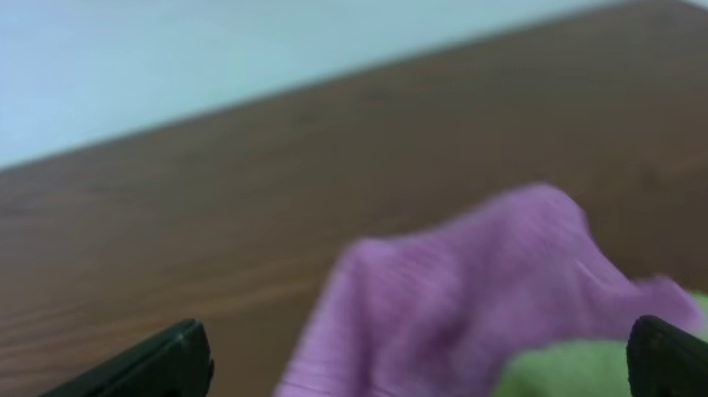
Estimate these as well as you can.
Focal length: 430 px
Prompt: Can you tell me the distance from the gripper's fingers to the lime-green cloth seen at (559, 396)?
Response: 12.6 cm

